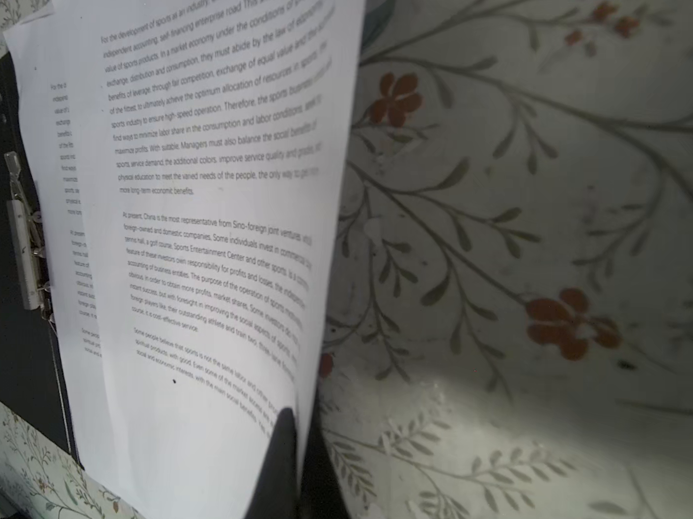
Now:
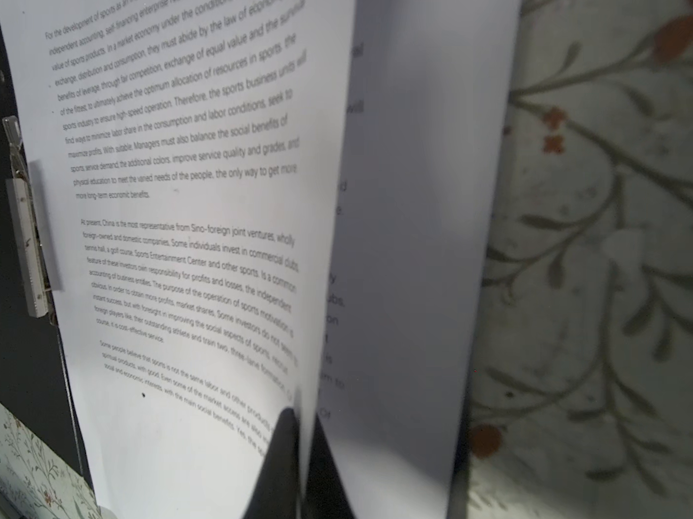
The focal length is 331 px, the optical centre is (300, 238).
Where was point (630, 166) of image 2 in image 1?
[369, 181]
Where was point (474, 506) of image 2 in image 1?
[323, 412]
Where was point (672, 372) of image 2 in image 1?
[402, 303]
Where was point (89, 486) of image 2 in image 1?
[77, 464]
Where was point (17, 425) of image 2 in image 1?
[15, 419]
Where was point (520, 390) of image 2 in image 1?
[338, 326]
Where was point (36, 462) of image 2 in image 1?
[31, 452]
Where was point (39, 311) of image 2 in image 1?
[32, 305]
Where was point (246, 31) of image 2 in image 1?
[169, 96]
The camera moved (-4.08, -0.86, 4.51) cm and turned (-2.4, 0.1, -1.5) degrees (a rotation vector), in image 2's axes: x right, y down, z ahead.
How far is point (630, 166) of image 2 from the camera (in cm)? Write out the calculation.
Match in image 1: (369, 181)
Lens distortion: small
Without the rotation = (369, 181) rotated by (2.4, -0.1, 1.5) degrees = (371, 168)
Shift in x = 371 - 630 = -259 px
Pixels from centre = 371 - 300 = 71 px
Depth = (focal length * move right - pixels from centre * move ahead) / shift = (331 * (-4.08) - 71 * 4.51) / (-259) = (-1350.48 - 320.21) / (-259) = -1670.69 / (-259) = 6.5 cm
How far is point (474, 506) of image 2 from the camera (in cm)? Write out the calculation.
Match in image 1: (323, 412)
Lens distortion: small, but non-square pixels can throw off triangulation
Depth by eye: about 9.2 cm
